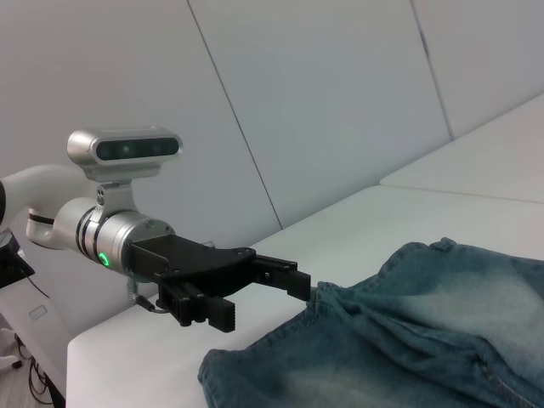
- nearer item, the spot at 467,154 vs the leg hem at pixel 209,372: leg hem at pixel 209,372
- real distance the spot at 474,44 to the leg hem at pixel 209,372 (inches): 32.2
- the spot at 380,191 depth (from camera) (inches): 35.5
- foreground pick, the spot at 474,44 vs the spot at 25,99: spot at 25,99
